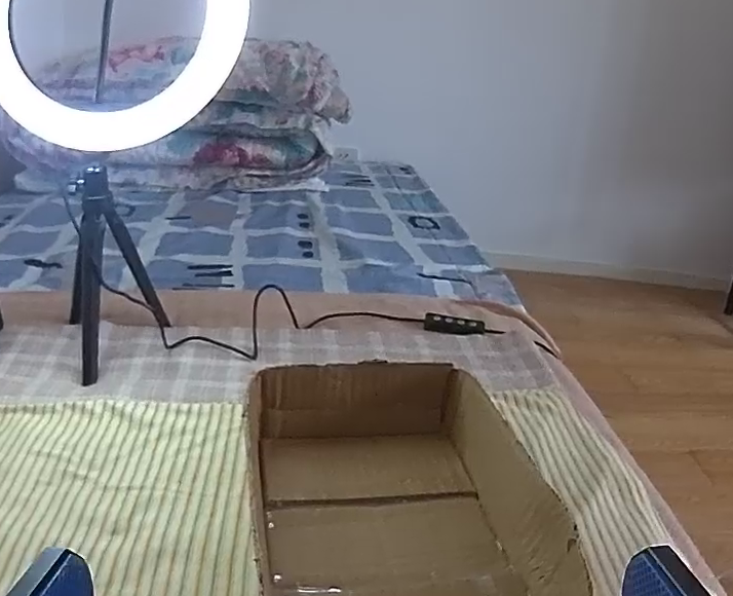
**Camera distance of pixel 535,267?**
Roughly 198.6 cm.

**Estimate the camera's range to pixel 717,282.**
The camera is 204.4 cm from pixel 717,282.

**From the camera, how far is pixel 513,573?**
Looks like 36.3 cm.

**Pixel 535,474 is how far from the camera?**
It's roughly 37.7 cm from the lens.

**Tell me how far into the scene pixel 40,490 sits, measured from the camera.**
The camera is 40.1 cm from pixel 40,490.

